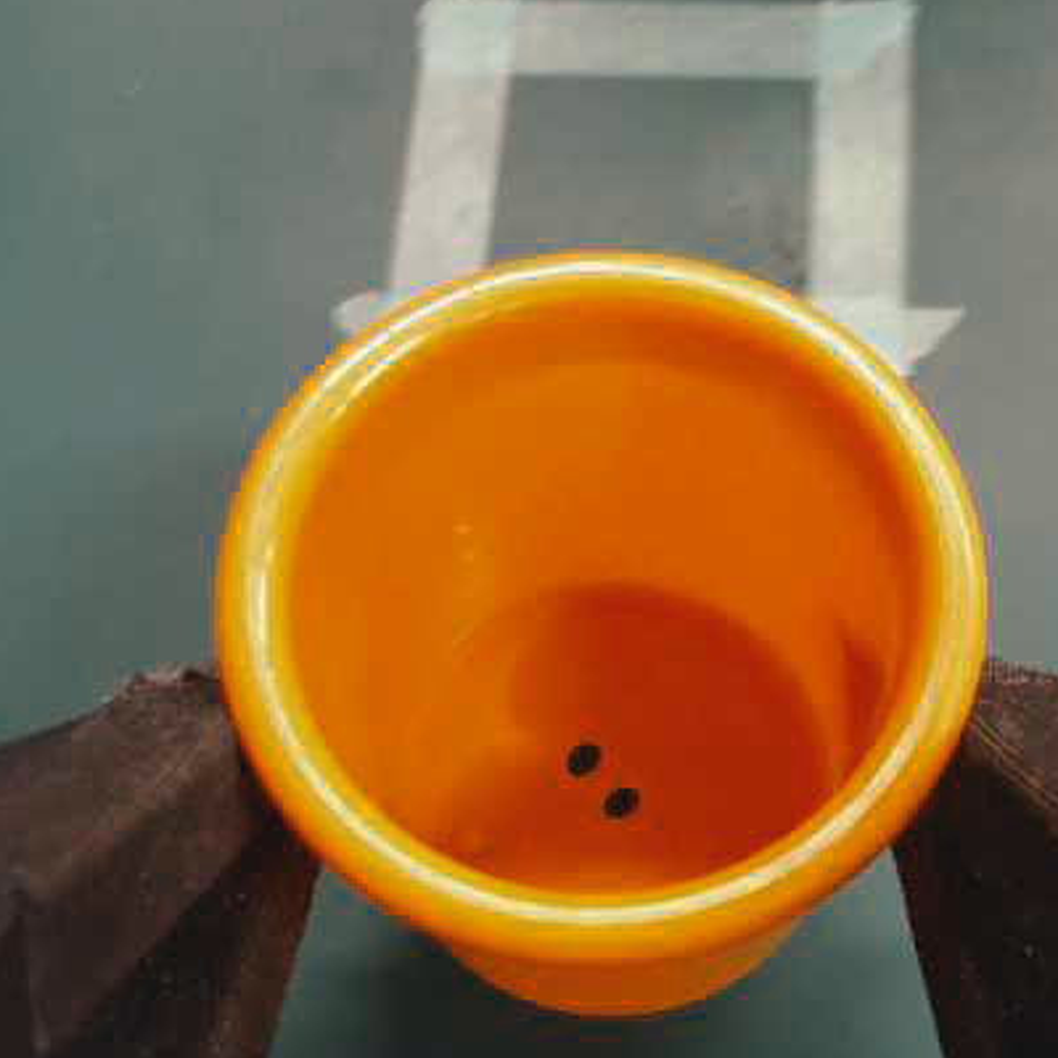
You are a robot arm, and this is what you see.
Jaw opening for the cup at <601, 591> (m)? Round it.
0.06

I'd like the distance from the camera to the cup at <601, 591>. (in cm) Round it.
16

